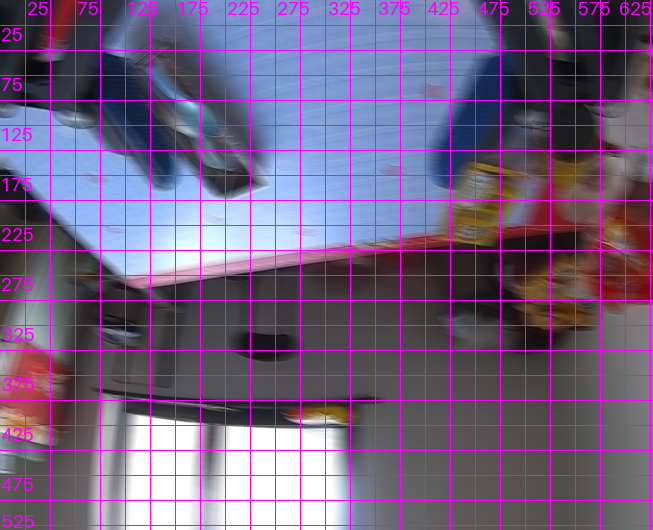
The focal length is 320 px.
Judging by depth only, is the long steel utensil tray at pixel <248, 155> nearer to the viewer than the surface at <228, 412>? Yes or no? yes
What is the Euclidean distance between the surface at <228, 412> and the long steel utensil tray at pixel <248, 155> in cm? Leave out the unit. 132.0
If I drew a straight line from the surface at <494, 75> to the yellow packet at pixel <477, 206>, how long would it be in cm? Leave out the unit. 52.3
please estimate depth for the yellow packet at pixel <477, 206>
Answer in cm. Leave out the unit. 53.5
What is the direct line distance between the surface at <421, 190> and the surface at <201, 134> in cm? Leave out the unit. 38.9
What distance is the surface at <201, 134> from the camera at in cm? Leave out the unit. 41.8
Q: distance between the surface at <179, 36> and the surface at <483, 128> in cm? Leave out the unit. 42.2
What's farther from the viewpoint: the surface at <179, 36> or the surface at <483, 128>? surface at <179, 36>
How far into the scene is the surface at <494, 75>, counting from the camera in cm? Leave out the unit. 6.8
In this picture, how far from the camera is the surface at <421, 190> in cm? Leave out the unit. 56.5
